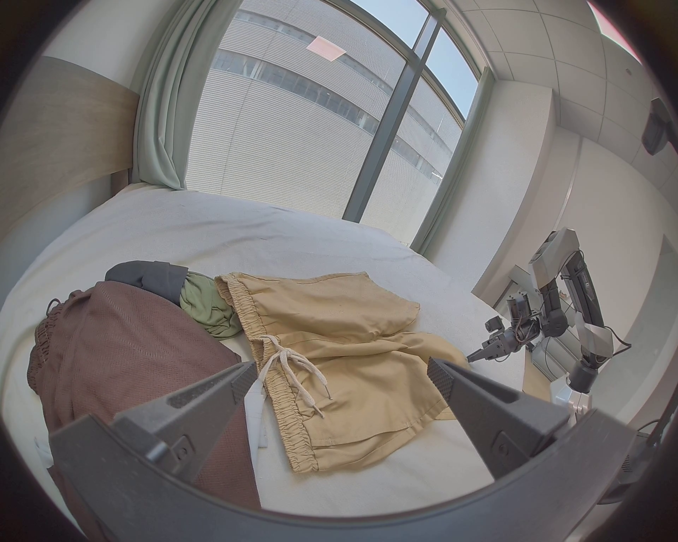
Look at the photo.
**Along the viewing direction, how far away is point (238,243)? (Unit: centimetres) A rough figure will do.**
49 centimetres

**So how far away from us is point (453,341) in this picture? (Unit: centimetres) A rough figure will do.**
46 centimetres

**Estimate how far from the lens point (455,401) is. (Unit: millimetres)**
60 millimetres

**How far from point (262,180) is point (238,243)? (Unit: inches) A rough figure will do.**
31 inches

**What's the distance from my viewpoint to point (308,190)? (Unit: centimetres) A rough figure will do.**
128 centimetres

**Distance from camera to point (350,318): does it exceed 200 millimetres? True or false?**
True

